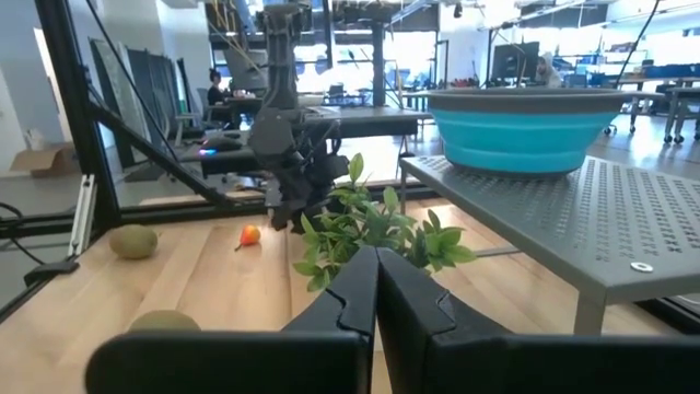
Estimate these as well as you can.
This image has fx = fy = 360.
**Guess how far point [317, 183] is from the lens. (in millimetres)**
561 millimetres

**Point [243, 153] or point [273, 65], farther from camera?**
point [243, 153]

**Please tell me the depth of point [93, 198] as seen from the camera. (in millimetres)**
635 millimetres

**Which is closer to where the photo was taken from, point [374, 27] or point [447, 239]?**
point [447, 239]

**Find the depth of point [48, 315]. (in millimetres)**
417 millimetres

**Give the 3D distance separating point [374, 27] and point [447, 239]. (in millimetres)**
1421 millimetres

